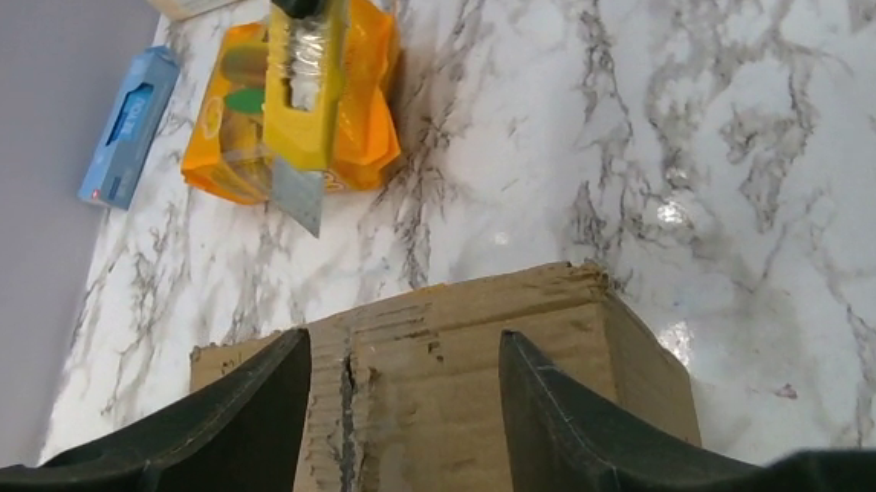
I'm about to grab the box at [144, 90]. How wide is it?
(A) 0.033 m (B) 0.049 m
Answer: B
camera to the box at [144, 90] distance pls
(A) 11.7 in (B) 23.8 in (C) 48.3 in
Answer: B
